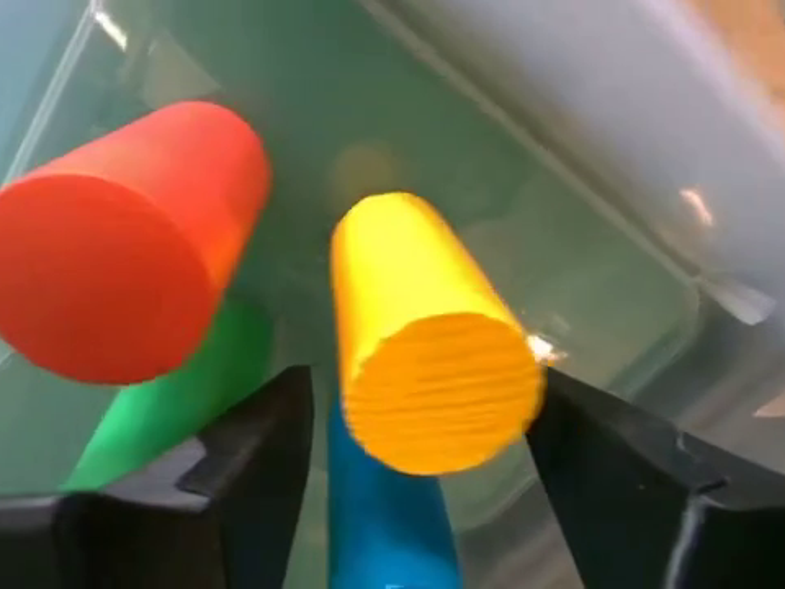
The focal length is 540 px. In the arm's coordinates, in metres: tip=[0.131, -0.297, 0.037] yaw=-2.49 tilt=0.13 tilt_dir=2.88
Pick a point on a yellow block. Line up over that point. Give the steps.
Yellow block: at (439, 368)
Spot straight below the gripper: (405, 303)
Gap right in the picture ≈ -0.005 m (as if seen from straight overhead; perspective puts the point's pixel right of the landing spot)
Gap up in the picture ≈ 0.025 m (as if seen from straight overhead; perspective puts the point's pixel below the landing spot)
Picture right, in the arm's axes = (cos(yaw), sin(yaw)) = (cos(-2.49), sin(-2.49)) = (-0.795, -0.606)
Picture up, in the arm's axes = (-sin(yaw), cos(yaw)) = (0.606, -0.795)
Move = gap right · picture right + gap up · picture up = -0.005 · (-0.795, -0.606) + 0.025 · (0.606, -0.795) = (0.019, -0.017) m
Target = tip + move = (0.131, -0.297) + (0.019, -0.017) = (0.150, -0.314) m
Length of the move = √(0.019² + (-0.017)²) = 0.025 m
Lined up before moving (within 0.02 m)? 0.025 ≥ 0.02, so no
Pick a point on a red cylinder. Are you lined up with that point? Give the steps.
Red cylinder: at (108, 238)
Spot straight below the gripper: (405, 303)
Gap right in the picture ≈ -0.044 m
Gap up in the picture ≈ 0.044 m
Picture right, in the arm's axes = (cos(yaw), sin(yaw)) = (cos(-2.49), sin(-2.49)) = (-0.795, -0.606)
Picture up, in the arm's axes = (-sin(yaw), cos(yaw)) = (0.606, -0.795)
Move = gap right · picture right + gap up · picture up = -0.044 · (-0.795, -0.606) + 0.044 · (0.606, -0.795) = (0.062, -0.008) m
Target = tip + move = (0.131, -0.297) + (0.062, -0.008) = (0.193, -0.305) m
Length of the move = √(0.062² + (-0.008)²) = 0.063 m
Lined up (within 0.02 m)? 0.063 ≥ 0.02, so no
